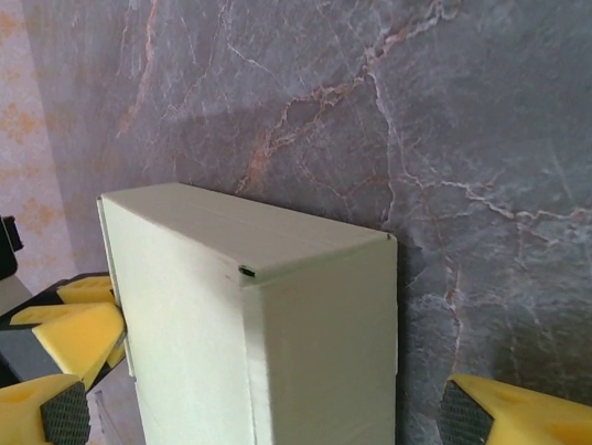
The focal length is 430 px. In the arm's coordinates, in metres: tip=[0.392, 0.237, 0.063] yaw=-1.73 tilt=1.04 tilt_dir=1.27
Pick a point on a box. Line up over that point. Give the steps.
Box: pixel (260, 307)
Going straight down, the gripper lands at: (290, 382)
Error right in the picture ≈ -0.001 m
Error up in the picture ≈ 0.020 m
Picture right, in the arm's axes = (cos(yaw), sin(yaw)) = (cos(-1.73), sin(-1.73)) = (-0.159, -0.987)
Picture up, in the arm's axes = (-sin(yaw), cos(yaw)) = (0.987, -0.159)
Move = error right × picture right + error up × picture up = -0.001 × (-0.159, -0.987) + 0.020 × (0.987, -0.159) = (0.020, -0.002) m
New position = tip + move = (0.392, 0.237) + (0.020, -0.002) = (0.412, 0.235) m
Distance to move = √(0.020² + (-0.002)²) = 0.02010 m
Lined up before moving (within 0.02 m)? 0.02010 ≥ 0.02, so no
